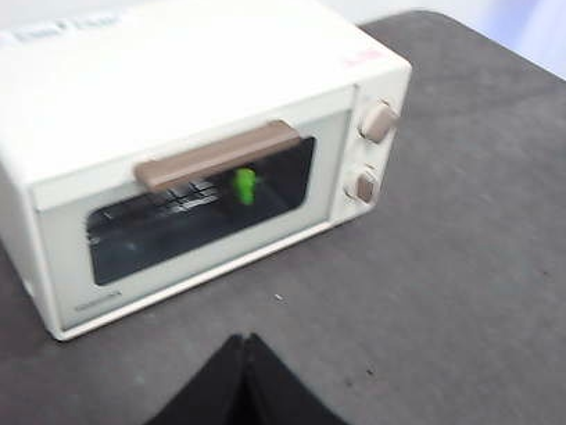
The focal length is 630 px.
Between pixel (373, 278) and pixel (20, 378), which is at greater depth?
pixel (373, 278)
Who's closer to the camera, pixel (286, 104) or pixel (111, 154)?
pixel (111, 154)
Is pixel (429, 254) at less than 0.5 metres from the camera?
no
